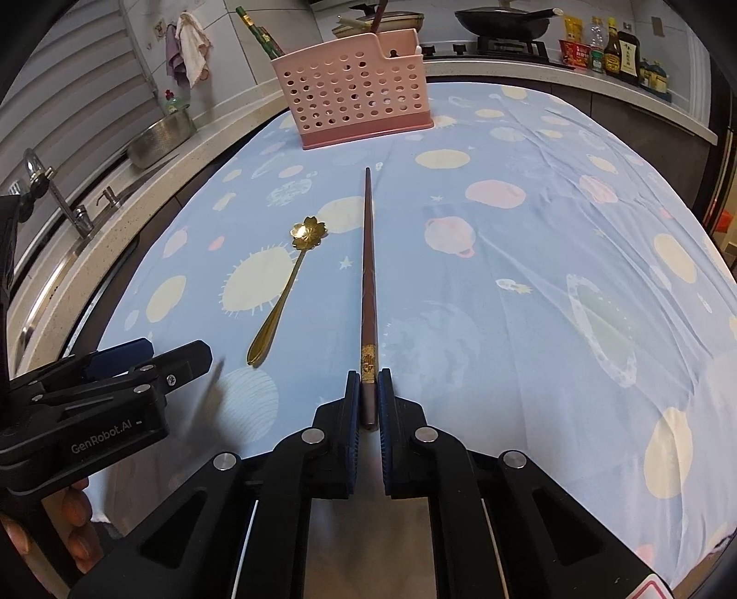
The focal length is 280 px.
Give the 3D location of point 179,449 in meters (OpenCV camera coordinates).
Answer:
(-0.112, 0.082, 0.125)

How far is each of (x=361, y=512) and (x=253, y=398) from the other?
0.265ft

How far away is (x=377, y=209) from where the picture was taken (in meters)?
0.211

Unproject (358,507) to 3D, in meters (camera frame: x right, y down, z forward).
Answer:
(-0.005, 0.080, 0.096)

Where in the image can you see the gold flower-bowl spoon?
[283, 295]

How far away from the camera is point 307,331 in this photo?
157mm

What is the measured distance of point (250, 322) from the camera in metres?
0.171

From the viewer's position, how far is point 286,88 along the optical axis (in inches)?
10.78

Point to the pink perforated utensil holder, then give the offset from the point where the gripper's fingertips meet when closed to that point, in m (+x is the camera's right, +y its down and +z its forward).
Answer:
(352,94), offset (-0.024, -0.302, 0.150)

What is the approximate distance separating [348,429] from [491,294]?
105 mm

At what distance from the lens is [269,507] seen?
48 mm

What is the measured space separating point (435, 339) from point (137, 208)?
0.453 metres

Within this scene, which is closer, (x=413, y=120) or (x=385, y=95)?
(x=385, y=95)

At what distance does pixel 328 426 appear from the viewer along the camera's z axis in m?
0.084

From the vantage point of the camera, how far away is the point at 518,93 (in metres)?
0.369

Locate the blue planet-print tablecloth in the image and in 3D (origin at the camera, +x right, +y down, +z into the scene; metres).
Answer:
(529,257), at (0.097, -0.031, 0.153)

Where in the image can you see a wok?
(504,20)

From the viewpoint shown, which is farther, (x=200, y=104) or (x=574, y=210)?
(x=200, y=104)

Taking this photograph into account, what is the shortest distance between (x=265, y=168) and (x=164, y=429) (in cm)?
35.0

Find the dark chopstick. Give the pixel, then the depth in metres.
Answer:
(368, 295), 0.156 metres

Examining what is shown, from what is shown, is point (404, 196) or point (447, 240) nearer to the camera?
point (447, 240)

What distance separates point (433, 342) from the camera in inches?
5.35
